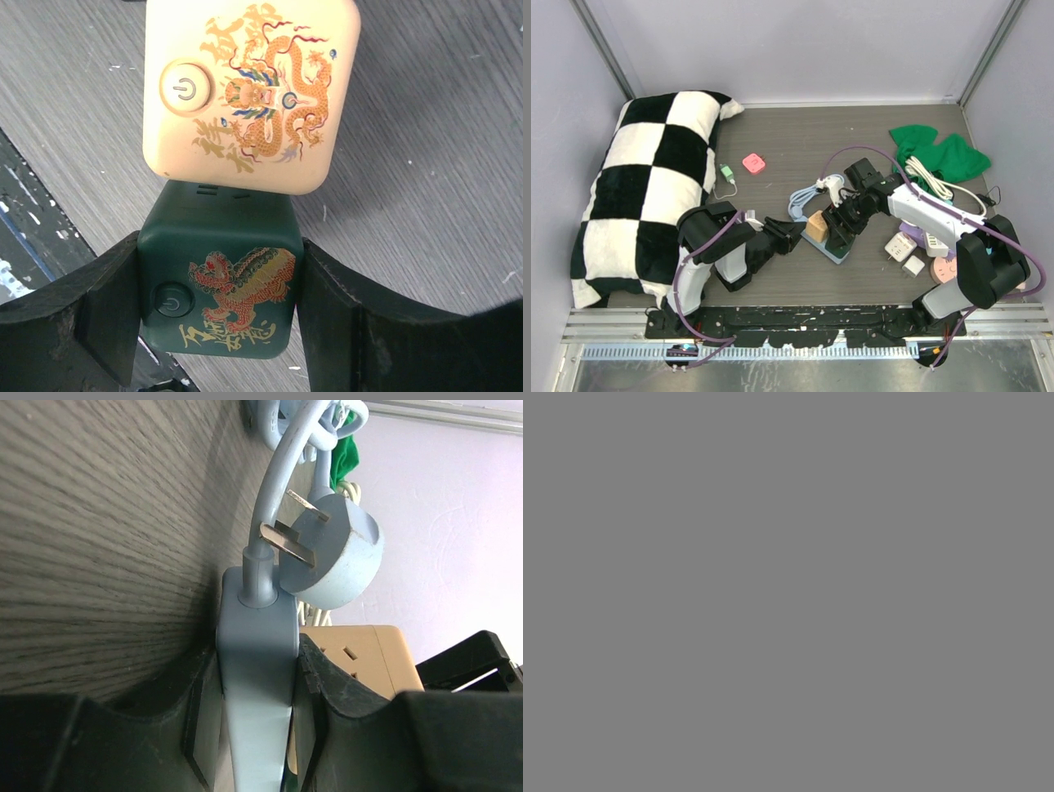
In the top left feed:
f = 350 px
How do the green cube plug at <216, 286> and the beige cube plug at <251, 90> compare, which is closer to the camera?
The beige cube plug is nearer the lens.
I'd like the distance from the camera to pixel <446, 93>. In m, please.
Somewhere near 0.166m.
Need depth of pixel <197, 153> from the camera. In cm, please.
Pixel <197, 153> sits about 9.7cm away.
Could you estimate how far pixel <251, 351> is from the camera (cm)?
About 12.7cm.
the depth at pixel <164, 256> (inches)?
Around 4.4in.
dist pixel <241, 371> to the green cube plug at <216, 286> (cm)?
I'd say 18.9cm.
